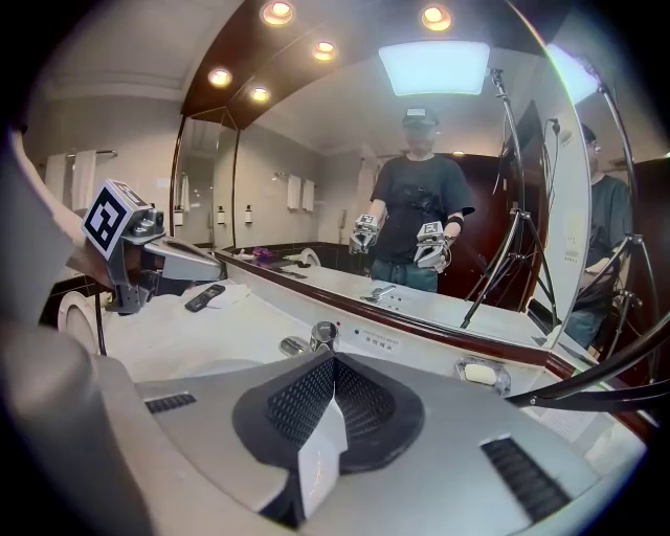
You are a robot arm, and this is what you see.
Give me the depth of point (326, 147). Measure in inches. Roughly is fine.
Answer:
69 inches
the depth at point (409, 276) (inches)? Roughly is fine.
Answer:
33 inches
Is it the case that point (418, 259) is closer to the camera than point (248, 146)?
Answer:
yep
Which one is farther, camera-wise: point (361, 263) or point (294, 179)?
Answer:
point (361, 263)
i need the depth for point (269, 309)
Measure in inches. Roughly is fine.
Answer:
21 inches
